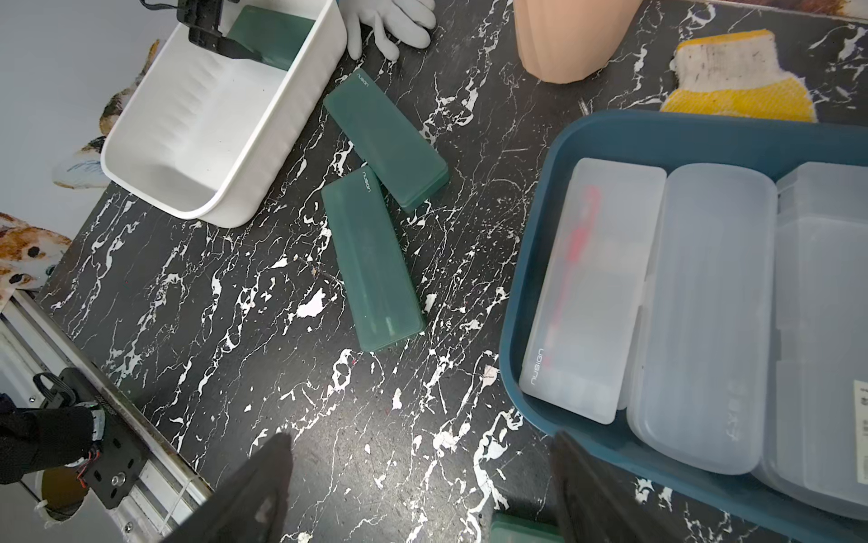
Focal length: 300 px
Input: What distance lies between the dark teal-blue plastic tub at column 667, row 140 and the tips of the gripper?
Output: Roughly 29.6 cm
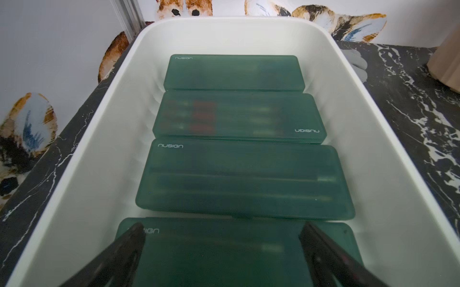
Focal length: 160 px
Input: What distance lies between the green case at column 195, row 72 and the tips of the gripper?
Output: Roughly 19.6 cm
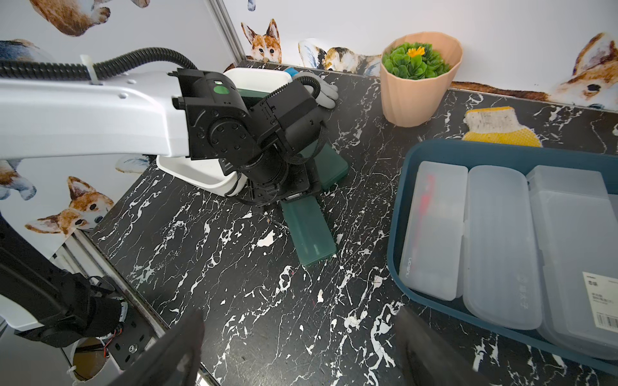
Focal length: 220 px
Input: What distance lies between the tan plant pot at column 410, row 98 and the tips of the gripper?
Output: Roughly 43.3 cm
